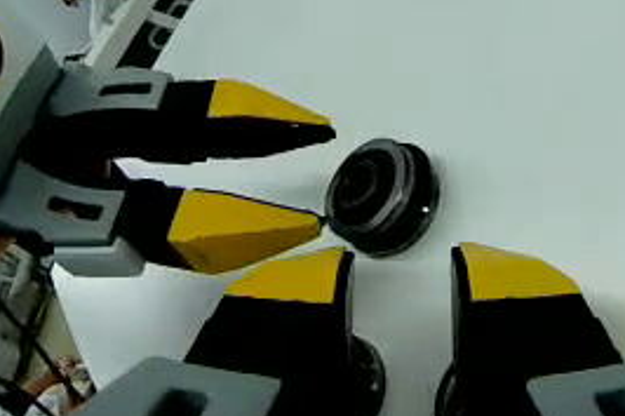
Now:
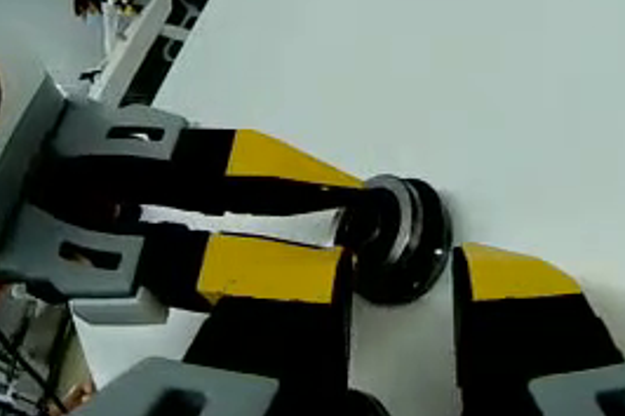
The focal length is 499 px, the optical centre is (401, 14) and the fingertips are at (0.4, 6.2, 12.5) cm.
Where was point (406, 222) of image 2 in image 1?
[399, 181]
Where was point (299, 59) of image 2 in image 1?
[298, 41]
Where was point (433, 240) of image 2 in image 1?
[422, 198]
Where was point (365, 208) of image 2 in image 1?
[367, 169]
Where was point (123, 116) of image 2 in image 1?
[114, 76]
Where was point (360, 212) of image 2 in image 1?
[355, 180]
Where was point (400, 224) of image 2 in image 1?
[394, 182]
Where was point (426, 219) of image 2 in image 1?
[417, 178]
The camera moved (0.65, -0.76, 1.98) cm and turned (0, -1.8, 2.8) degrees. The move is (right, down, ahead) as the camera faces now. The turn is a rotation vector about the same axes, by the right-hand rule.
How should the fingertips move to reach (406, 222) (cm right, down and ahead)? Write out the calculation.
Same point in image 1: (399, 181)
Lens distortion: too large to triangulate
Depth ~ 14.0 cm
Right of the camera ~ 0.1 cm
Down from the camera ~ 6.2 cm
Offset = (right, down, depth) - fingertips = (0.1, 6.2, 14.0) - (0.4, 6.2, 12.5) = (-0.3, 0.0, 1.5) cm
Would closing now pinch that exact spot? maybe
